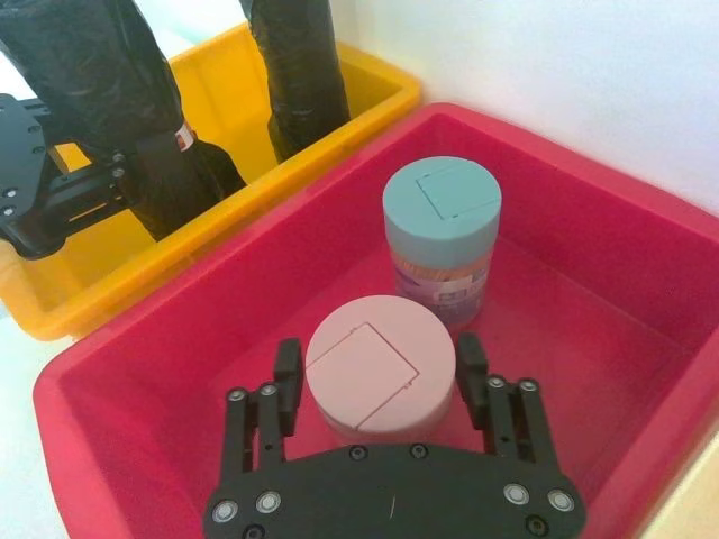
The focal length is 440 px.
the surface at (663, 411) to the surface at (603, 405) straight line (meters) ... 0.067
larger camera distance the surface at (663, 411) or the surface at (372, 45) ... surface at (372, 45)
shallower of the surface at (407, 78) and the surface at (108, 191) ... surface at (108, 191)
range the surface at (372, 45) to the surface at (108, 191) (meters) ... 0.186
the surface at (130, 67) z distance from camera (meters) ... 0.173
the surface at (603, 405) camera distance (meters) ... 0.195
Euclidean distance the surface at (130, 67) to the surface at (551, 401) (meters) ... 0.227
